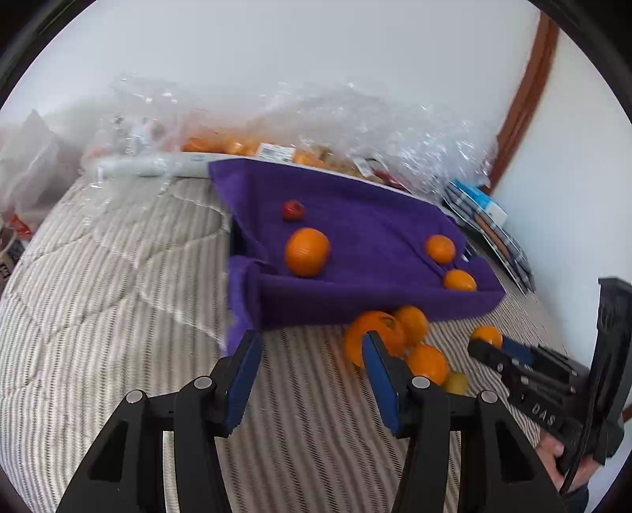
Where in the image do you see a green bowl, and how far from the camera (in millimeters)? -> Not in the image.
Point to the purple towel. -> (356, 237)
